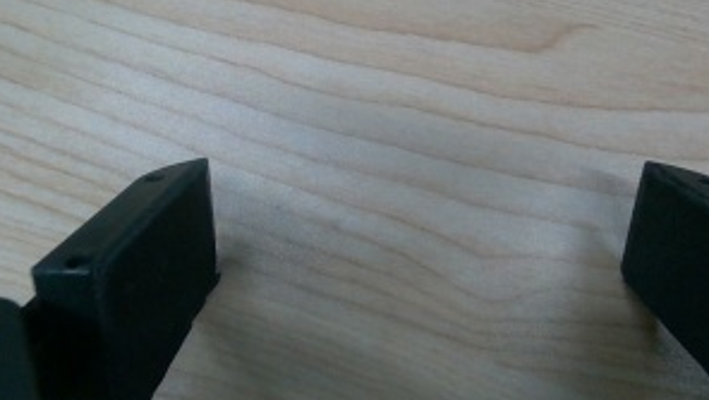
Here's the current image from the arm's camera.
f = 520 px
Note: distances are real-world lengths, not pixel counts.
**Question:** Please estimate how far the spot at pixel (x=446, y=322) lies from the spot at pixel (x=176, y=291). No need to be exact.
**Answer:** 5 centimeters.

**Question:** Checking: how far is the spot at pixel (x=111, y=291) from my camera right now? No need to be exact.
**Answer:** 6 centimeters.

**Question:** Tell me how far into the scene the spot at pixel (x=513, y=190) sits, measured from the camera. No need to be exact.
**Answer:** 11 centimeters.

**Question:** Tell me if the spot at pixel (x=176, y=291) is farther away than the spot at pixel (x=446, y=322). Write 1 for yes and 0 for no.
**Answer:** 0

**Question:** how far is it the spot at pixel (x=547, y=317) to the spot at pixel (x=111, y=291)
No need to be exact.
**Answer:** 7 centimeters.

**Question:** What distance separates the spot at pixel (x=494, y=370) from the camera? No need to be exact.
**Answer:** 9 centimeters.

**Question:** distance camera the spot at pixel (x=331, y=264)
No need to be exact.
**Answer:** 10 centimeters.

